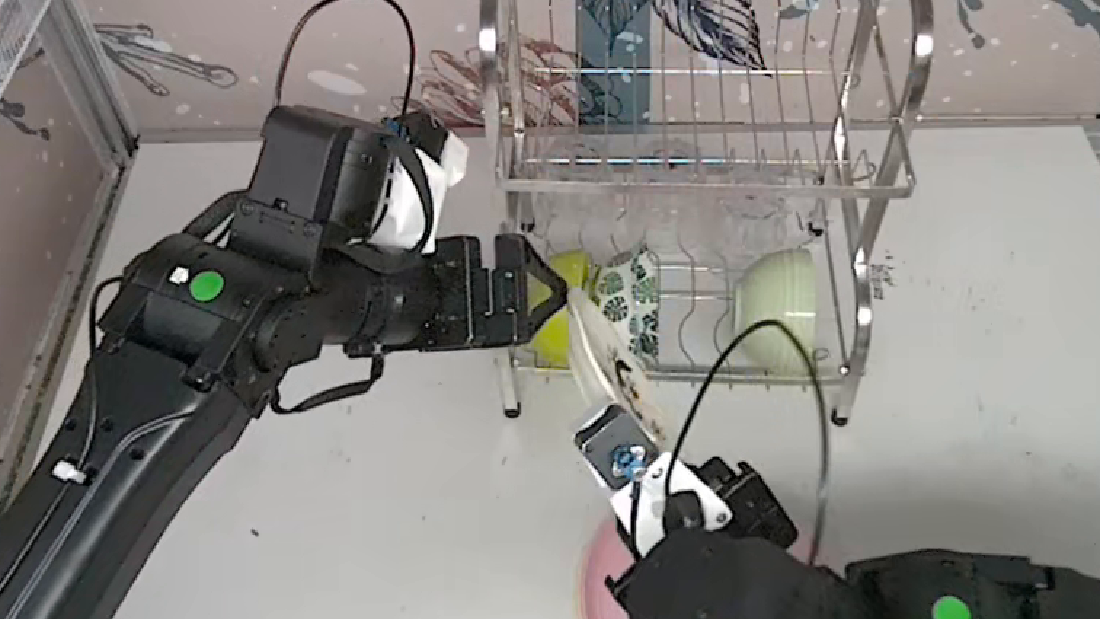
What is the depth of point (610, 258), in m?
0.944
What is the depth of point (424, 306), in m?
0.616
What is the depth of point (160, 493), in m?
0.455
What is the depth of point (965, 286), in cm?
109.1
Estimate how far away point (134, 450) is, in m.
0.446
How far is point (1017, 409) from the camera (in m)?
1.004
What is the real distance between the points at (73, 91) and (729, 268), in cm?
75.3
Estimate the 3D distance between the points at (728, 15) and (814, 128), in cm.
19.6
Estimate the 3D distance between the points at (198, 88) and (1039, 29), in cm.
95.8
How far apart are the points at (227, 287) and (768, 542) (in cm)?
26.5
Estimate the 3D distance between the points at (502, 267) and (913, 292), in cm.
61.4
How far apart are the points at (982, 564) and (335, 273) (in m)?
0.347
